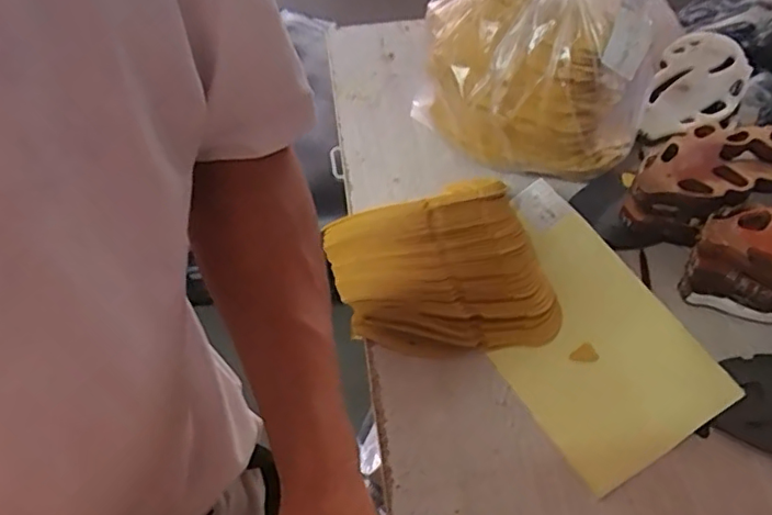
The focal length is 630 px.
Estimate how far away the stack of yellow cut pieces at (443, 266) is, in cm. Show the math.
Endpoints: (341, 300), (532, 245)
Real size ≈ 22.9 cm
Size in pixels = √((532 - 341)² + (300 - 245)²) = 199 px
Distance from the camera = focal length · real size / size in pixels = 630 · 22.9 / 199 = 72.5 cm
